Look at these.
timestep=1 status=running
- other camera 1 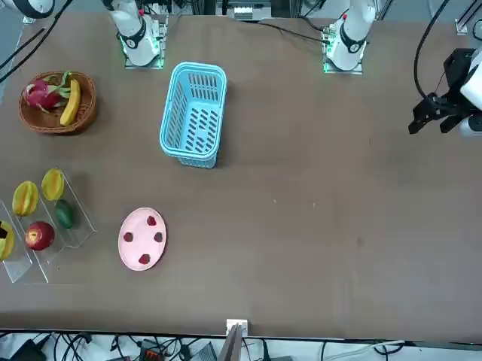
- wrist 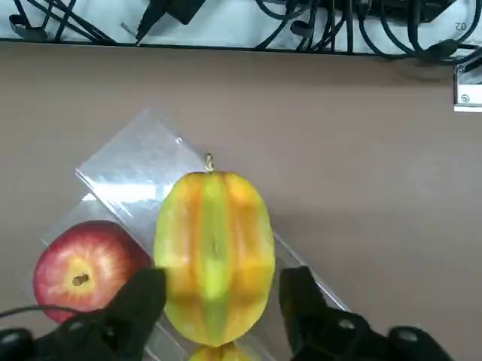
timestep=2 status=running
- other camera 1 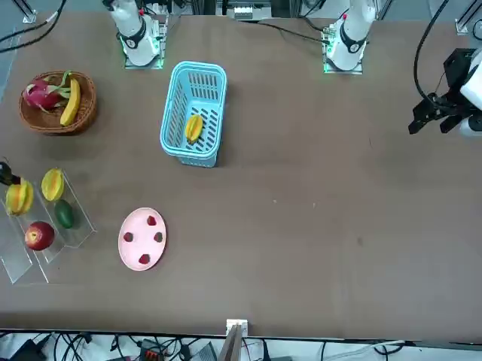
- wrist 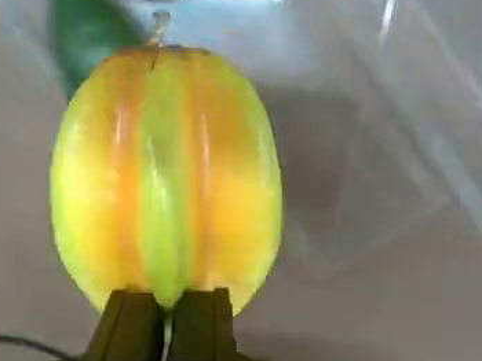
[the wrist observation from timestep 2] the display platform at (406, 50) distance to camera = 36 centimetres.
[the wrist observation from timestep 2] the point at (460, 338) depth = 42 centimetres.
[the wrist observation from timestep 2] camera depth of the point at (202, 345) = 12 centimetres.
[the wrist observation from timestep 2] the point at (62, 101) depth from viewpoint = 37 centimetres.
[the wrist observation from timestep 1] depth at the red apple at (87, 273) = 20 centimetres.
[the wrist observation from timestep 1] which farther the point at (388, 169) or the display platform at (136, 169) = The point at (388, 169).
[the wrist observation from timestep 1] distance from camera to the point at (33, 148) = 35 centimetres.
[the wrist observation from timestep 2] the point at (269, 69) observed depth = 37 centimetres.
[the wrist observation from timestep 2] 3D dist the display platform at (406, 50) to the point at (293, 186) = 12 centimetres.
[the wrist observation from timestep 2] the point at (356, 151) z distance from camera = 38 centimetres.
